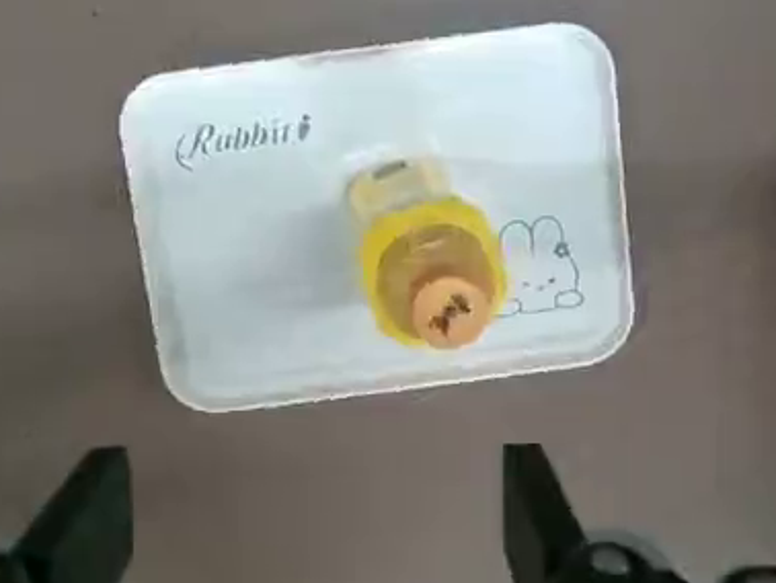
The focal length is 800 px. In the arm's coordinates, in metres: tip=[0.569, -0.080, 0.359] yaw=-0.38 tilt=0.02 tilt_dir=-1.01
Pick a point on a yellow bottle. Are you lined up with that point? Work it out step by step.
Yellow bottle: pixel (430, 251)
Where the gripper would land: (345, 200)
Error right in the picture ≈ 0.037 m
Error up in the picture ≈ 0.007 m (as if seen from straight overhead; perspective puts the point's pixel below the landing spot)
Picture right, in the arm's axes = (cos(yaw), sin(yaw)) = (cos(-0.38), sin(-0.38)) = (0.929, -0.371)
Picture up, in the arm's axes = (-sin(yaw), cos(yaw)) = (0.371, 0.929)
Move = error right × picture right + error up × picture up = 0.037 × (0.929, -0.371) + 0.007 × (0.371, 0.929) = (0.037, -0.007) m
Target = tip + move = (0.569, -0.080) + (0.037, -0.007) = (0.606, -0.087) m
Length of the move = √(0.037² + (-0.007)²) = 0.038 m
Lined up (within 0.02 m)? 0.038 ≥ 0.02, so no
